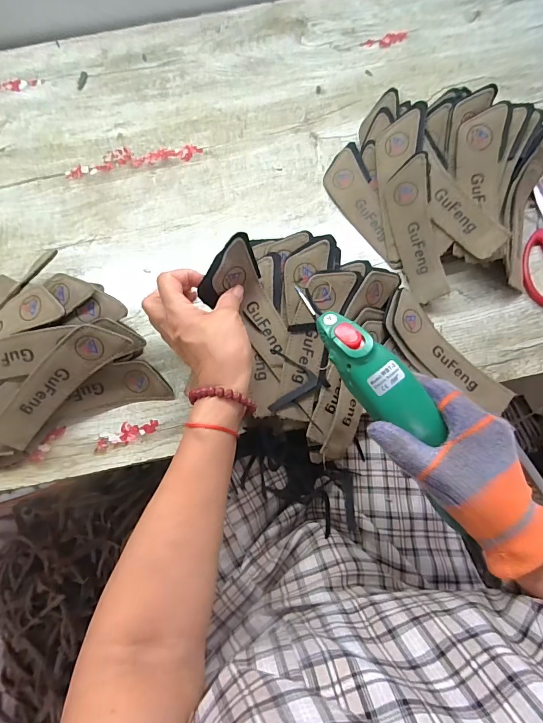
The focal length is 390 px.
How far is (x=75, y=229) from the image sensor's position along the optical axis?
47.1cm

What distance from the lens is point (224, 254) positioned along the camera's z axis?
350mm

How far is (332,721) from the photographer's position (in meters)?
0.163

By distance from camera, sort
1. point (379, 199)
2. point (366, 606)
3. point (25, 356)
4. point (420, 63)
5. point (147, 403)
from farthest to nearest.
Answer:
1. point (420, 63)
2. point (379, 199)
3. point (147, 403)
4. point (25, 356)
5. point (366, 606)

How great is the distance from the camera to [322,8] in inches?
22.13

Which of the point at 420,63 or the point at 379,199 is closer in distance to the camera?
the point at 379,199

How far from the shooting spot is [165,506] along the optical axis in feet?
0.935

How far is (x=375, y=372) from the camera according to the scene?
0.909 ft

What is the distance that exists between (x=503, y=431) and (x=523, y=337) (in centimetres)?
21.7

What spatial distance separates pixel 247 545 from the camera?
1.273 ft

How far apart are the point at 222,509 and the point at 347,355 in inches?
6.24

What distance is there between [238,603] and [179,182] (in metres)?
0.475

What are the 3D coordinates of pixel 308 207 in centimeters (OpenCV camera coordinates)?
(4.5, -18.8, 47.3)

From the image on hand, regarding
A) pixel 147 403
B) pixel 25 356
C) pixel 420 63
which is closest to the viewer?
pixel 25 356

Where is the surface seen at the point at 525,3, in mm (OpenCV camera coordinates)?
(365, -514, 554)

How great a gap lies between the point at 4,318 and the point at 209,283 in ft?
0.692

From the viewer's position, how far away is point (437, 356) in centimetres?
41.0

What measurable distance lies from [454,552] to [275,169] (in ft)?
1.600

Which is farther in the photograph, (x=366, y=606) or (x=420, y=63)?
(x=420, y=63)

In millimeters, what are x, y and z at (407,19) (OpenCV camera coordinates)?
(195, -492, 554)

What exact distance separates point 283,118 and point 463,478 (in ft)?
1.598

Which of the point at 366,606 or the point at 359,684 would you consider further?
the point at 366,606

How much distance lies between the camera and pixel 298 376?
38.1 centimetres
